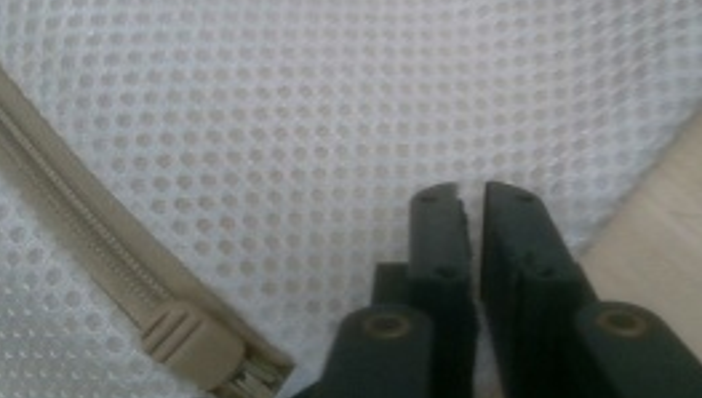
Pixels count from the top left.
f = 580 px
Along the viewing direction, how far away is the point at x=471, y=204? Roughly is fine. approx. 10 centimetres
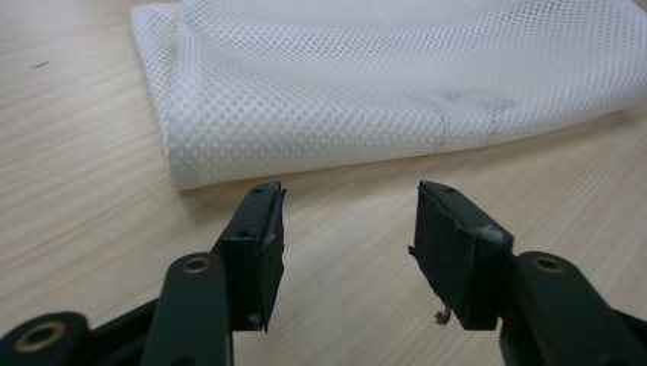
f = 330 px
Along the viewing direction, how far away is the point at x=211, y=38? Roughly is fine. approx. 20 centimetres
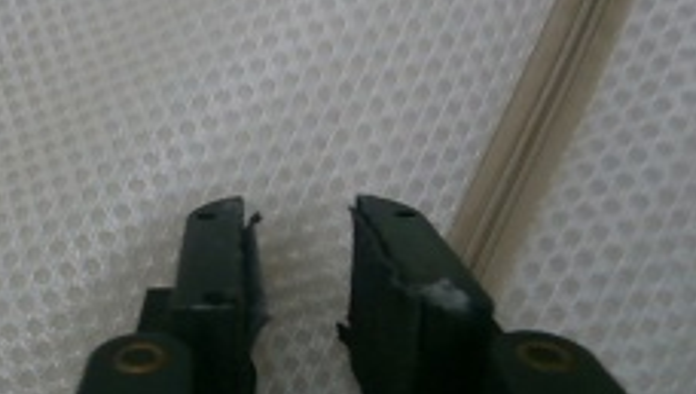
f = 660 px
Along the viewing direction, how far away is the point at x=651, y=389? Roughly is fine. approx. 14 centimetres
